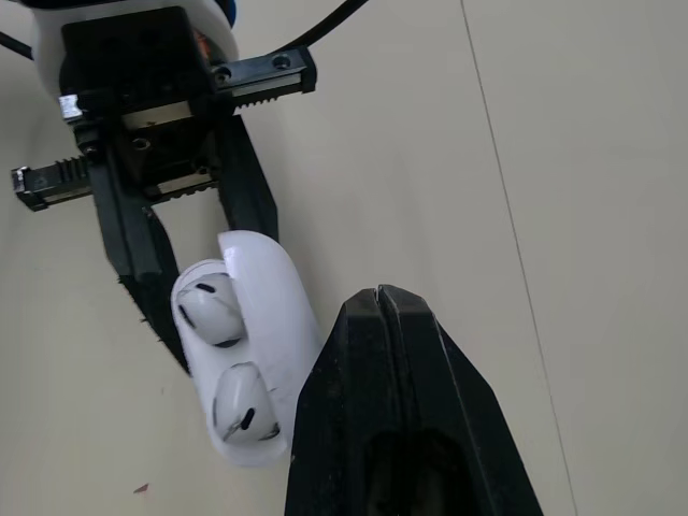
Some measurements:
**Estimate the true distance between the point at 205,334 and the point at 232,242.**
2.2 cm.

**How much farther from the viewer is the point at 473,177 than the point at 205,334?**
21.3 cm.

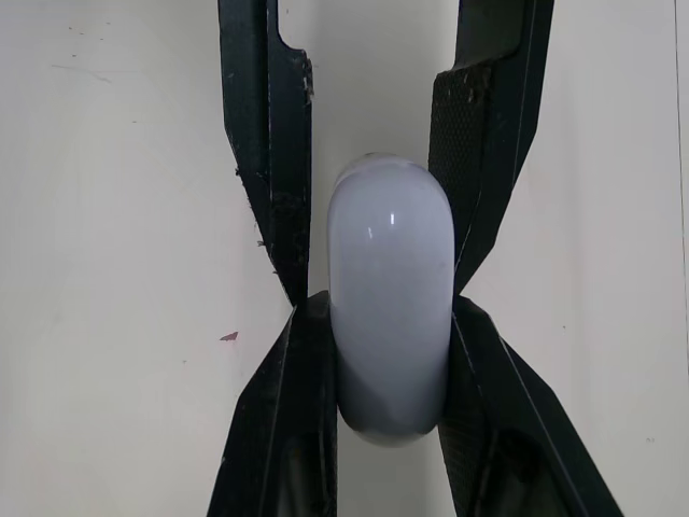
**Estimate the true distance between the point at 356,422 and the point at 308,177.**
4.5 cm.

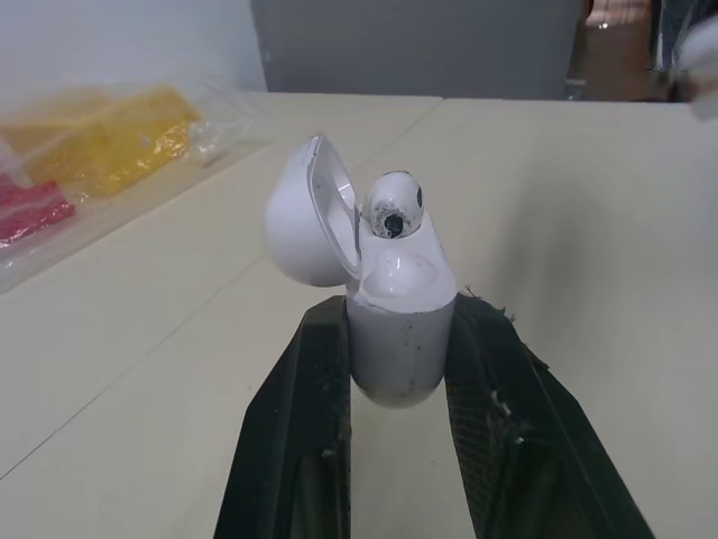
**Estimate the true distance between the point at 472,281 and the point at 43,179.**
38.0 cm.

